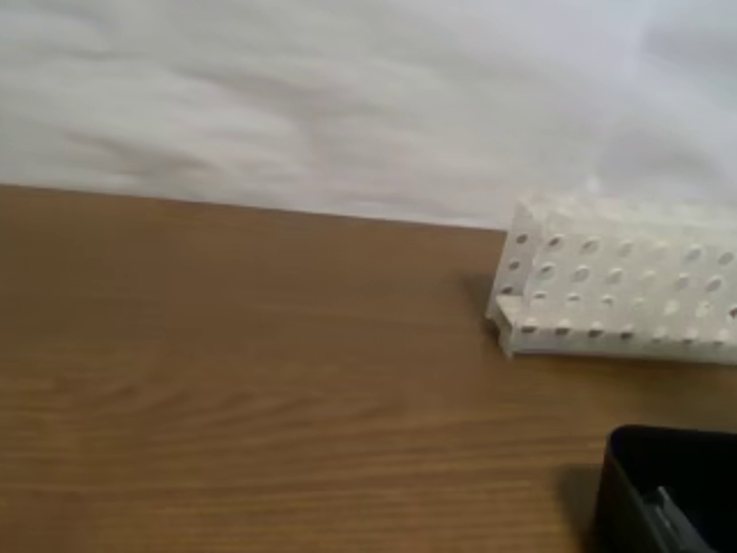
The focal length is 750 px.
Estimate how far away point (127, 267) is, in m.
0.516
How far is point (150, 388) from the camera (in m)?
0.404
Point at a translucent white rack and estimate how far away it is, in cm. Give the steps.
Pixel: (630, 278)
Edge pixels: (647, 357), (656, 202)
Apparent size = √((656 − 647)² + (357 − 202)²) = 155 px
Physical size ≈ 10.1 cm
Depth = focal length × physical size / apparent size = 750 × 10.1 / 155 = 48.9 cm
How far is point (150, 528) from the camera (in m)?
0.321
